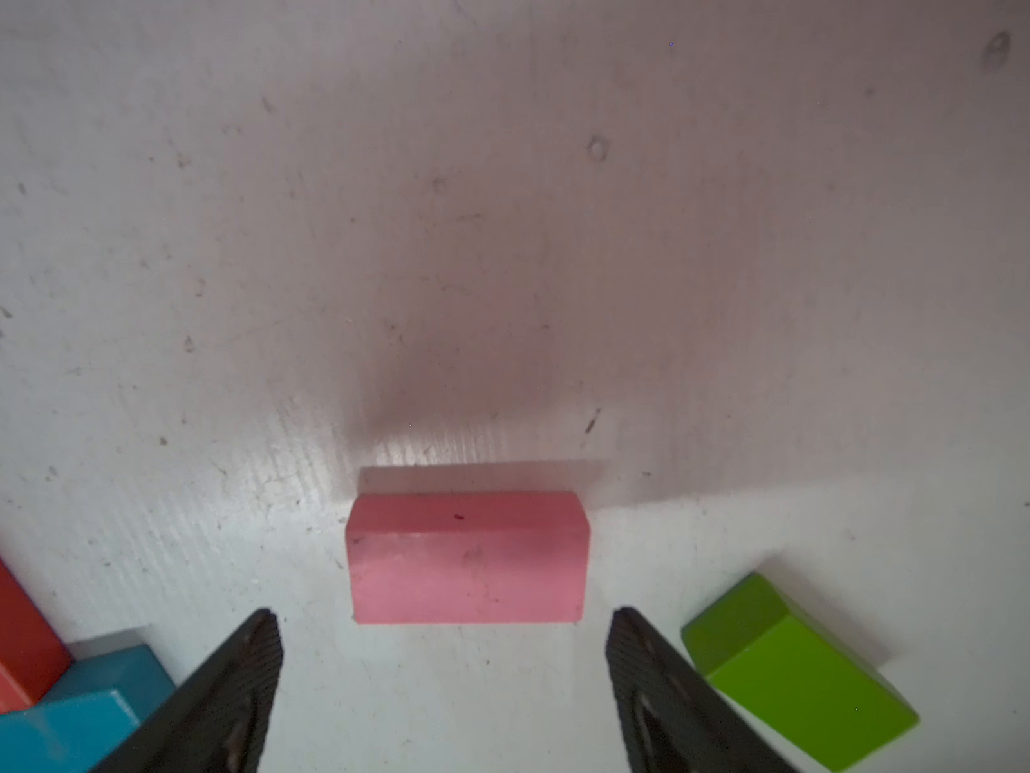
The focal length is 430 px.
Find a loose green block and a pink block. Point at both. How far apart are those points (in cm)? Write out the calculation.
Loose green block: at (803, 684), depth ≈ 12.2 cm
Pink block: at (468, 562), depth ≈ 11.0 cm
Offset across the image ≈ 10.2 cm
Depth offset = 12.2 − 11.0 = 1.2 cm
Total distance = √(offset across the image² + depth offset²) = √(10.2² + 1.2²) = 10.3 cm
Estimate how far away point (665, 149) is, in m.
0.091
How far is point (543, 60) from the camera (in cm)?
8.6
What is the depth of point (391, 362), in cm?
10.8
